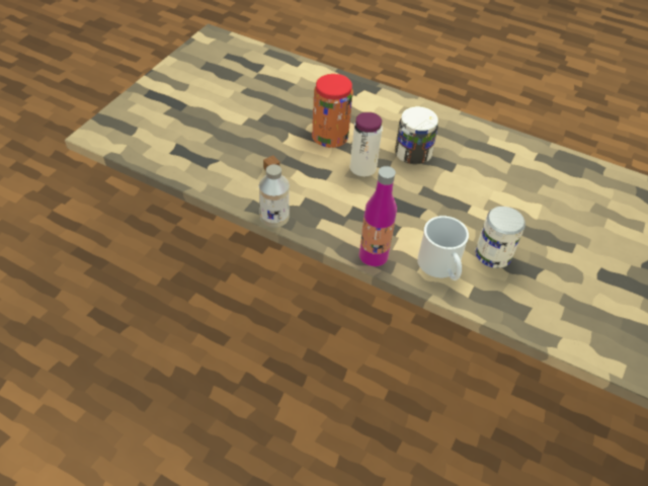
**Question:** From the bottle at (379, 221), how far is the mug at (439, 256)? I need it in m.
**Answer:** 0.14

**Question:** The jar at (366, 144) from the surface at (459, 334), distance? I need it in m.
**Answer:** 0.89

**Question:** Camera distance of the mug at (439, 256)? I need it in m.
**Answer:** 1.30

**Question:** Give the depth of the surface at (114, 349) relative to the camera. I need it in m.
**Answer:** 2.01

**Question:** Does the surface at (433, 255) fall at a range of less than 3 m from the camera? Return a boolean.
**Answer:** True

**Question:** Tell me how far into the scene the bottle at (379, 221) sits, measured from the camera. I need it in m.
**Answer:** 1.26

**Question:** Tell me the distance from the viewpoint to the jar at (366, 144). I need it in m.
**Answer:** 1.45

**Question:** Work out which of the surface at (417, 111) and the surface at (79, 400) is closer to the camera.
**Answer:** surface at (417, 111)

